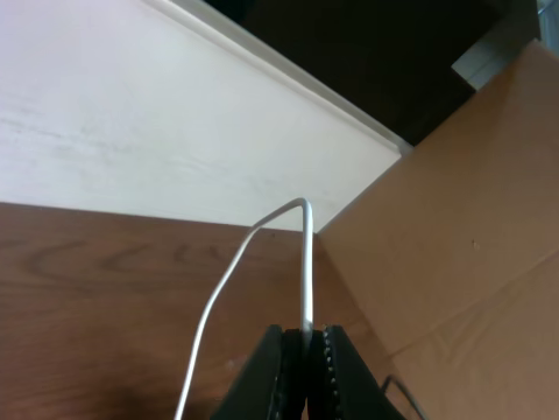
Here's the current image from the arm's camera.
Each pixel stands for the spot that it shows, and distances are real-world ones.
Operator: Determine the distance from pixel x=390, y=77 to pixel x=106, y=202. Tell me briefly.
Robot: The distance is about 633 millimeters.
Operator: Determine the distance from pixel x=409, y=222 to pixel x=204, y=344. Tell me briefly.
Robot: The distance is about 626 millimeters.
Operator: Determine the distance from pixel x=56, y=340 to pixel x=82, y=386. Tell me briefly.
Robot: The distance is about 67 millimeters.
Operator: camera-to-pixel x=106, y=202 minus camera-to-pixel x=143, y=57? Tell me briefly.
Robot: 170 millimeters, approximately.
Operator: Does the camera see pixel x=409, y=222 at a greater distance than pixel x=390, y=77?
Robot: Yes
